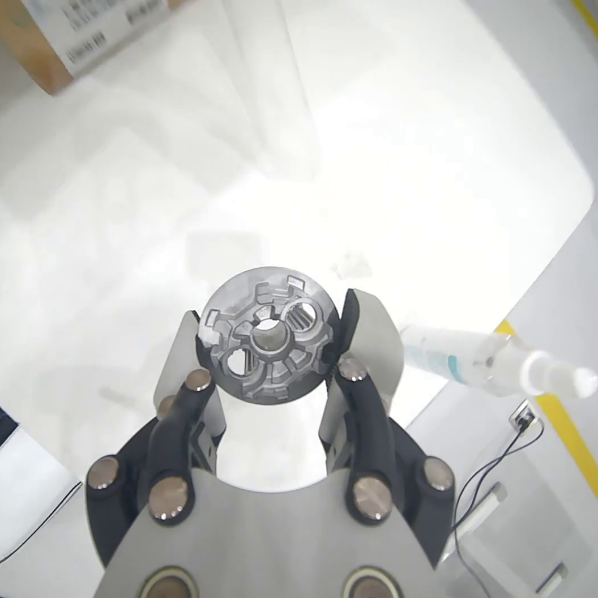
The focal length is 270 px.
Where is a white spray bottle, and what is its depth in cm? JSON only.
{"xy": [473, 362], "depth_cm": 17.6}
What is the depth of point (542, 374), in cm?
14.1
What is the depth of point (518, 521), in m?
1.036
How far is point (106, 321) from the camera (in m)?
0.221
